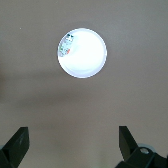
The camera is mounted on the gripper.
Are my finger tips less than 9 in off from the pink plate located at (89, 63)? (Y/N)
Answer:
N
